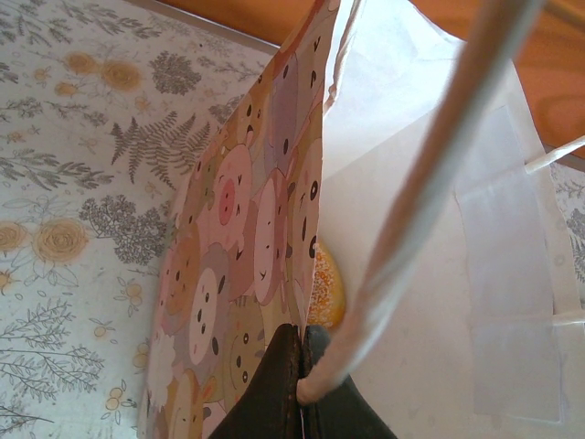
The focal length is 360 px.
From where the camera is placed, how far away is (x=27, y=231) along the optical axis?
0.307m

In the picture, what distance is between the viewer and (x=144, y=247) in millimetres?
339

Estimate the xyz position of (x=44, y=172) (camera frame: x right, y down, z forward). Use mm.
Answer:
(-231, -43, 328)

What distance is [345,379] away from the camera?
6.5cm

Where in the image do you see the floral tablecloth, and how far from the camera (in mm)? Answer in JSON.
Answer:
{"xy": [74, 183], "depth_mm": 335}

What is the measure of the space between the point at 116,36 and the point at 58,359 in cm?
34.7

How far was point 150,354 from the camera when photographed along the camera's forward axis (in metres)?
0.294

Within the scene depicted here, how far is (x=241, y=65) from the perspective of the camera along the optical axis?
46.2 centimetres

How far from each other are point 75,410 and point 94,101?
0.953 ft

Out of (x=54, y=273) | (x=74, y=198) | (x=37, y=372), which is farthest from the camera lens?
(x=74, y=198)

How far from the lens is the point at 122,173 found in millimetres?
356

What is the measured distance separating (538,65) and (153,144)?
0.564m

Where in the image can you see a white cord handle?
(430, 183)

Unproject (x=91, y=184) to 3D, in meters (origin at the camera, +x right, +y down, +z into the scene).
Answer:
(-0.193, -0.033, 0.340)

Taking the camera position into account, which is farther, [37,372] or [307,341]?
[37,372]

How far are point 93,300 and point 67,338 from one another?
35 millimetres

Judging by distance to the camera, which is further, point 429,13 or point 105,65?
point 429,13

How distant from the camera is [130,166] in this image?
1.183 ft

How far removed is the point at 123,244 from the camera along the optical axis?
0.333 meters
